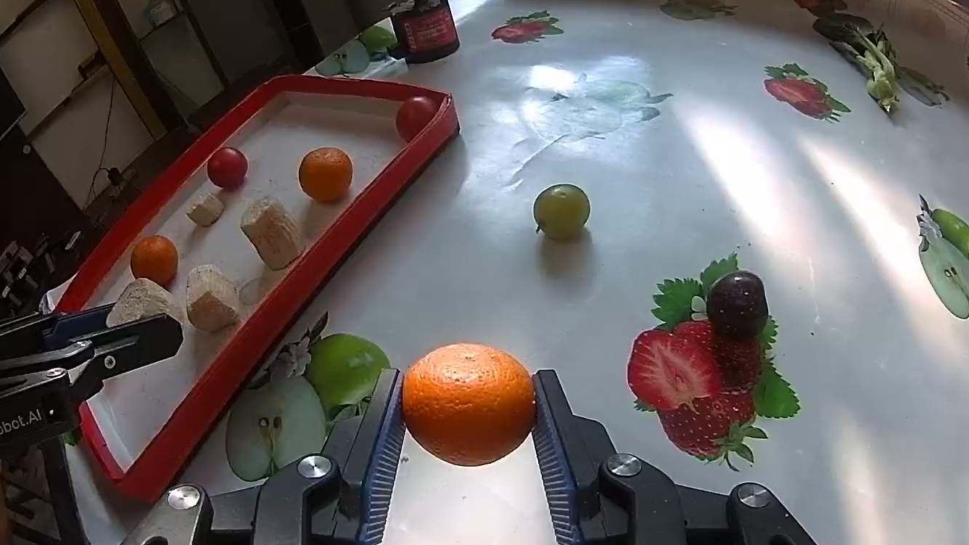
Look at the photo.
Q: Can you tell whether the green grape near (x=561, y=212) is broader than 5.4 centimeters?
A: no
Q: width of the orange, in centimeters? Round it.
A: around 3 centimeters
Q: Estimate the real-world distance between the green grape near (x=561, y=212) and the dark grape near (x=735, y=303). In centimeters, please. Round it.
A: around 9 centimeters
